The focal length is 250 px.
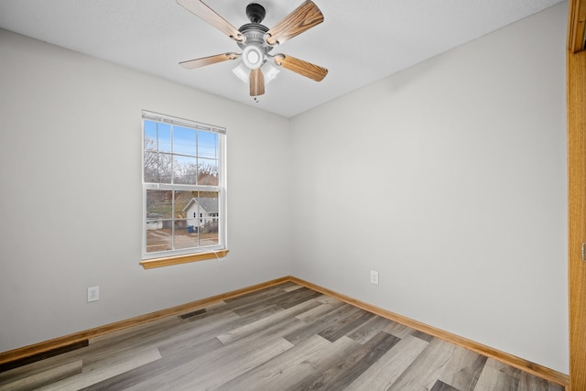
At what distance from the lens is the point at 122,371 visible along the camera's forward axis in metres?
1.76

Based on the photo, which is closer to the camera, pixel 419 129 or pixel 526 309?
pixel 526 309

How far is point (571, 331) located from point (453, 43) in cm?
216

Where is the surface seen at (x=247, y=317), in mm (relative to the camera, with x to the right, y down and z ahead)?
(-464, 1246, 2568)

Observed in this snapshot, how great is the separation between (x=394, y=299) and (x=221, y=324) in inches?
68.2

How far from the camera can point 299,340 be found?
215 cm

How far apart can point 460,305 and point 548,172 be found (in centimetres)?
119

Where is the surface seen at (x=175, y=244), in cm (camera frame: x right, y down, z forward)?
(-129, 54, 276)

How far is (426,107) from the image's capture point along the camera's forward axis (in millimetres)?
2307

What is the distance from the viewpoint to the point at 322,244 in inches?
130

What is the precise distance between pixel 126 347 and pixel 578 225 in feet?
10.6

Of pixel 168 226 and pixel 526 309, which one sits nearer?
pixel 526 309

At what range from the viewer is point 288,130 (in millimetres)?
3799

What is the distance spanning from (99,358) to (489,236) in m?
3.12

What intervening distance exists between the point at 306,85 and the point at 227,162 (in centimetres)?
130

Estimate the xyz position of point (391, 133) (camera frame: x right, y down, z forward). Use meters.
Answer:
(1.01, -0.64, 2.57)

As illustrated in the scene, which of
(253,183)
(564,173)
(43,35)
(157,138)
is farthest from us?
(253,183)

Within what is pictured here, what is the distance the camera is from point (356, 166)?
2.91 metres

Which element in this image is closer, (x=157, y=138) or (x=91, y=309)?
(x=91, y=309)

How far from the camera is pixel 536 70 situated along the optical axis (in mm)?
1742

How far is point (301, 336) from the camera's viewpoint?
7.25 feet

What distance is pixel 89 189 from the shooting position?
221cm

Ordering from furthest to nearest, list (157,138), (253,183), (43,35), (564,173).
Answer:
1. (253,183)
2. (157,138)
3. (43,35)
4. (564,173)
